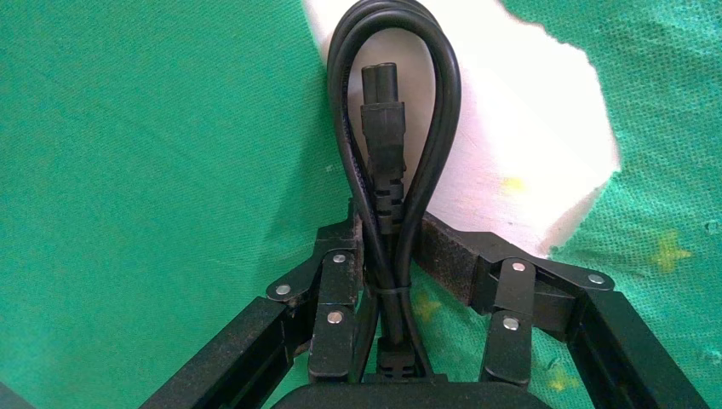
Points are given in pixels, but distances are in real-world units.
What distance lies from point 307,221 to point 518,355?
0.102m

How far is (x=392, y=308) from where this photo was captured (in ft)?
0.459

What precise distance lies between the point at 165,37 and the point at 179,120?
0.031 m

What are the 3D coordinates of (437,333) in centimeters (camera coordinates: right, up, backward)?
(3.2, -5.4, -15.9)

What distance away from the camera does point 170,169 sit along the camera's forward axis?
159 mm

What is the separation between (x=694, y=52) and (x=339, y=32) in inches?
4.37

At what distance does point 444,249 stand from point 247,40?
0.104m

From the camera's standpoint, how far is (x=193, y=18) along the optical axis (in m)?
0.135

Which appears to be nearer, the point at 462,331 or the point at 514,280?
the point at 514,280

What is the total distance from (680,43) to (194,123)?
0.170 meters

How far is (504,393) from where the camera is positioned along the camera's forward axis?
68mm

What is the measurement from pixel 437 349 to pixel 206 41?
0.155 metres

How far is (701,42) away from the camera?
112 millimetres

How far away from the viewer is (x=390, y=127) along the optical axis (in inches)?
5.02

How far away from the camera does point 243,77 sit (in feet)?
0.455

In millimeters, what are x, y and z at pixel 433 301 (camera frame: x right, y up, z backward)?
(30, -39, -157)

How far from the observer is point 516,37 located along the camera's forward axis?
0.408ft

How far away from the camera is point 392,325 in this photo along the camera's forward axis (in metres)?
0.141

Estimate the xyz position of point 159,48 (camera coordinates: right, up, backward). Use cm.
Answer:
(-7.8, 6.1, -14.1)
